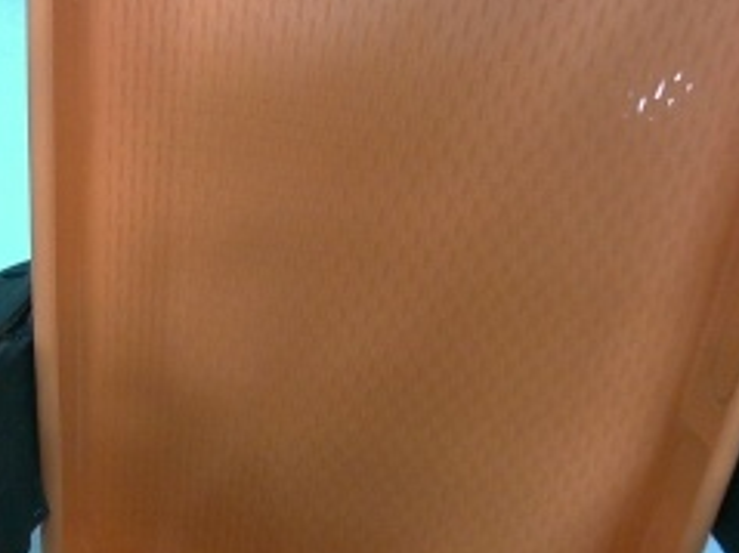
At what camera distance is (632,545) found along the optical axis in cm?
8.1

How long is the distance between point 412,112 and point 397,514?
45mm

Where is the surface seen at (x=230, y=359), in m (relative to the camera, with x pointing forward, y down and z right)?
(0.073, 0.009, -0.015)

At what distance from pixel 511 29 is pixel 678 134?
0.063 ft

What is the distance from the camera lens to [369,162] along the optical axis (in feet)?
0.225

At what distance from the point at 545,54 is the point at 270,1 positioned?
2.7 cm

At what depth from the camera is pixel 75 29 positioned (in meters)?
0.064

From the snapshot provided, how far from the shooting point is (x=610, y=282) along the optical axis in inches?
2.83

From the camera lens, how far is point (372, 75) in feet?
0.220

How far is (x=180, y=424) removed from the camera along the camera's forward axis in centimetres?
7.5

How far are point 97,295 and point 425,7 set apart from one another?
4.5 cm

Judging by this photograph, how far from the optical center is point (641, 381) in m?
0.074

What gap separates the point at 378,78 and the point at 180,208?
24 mm

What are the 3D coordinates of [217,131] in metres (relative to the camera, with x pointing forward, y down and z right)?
(0.068, -0.015, -0.016)

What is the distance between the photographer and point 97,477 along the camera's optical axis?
7.6 cm

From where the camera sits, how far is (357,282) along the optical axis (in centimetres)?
7.1

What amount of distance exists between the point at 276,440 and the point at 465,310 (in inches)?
1.00

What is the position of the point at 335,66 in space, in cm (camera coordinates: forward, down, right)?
(6.7, -2.1, -0.4)
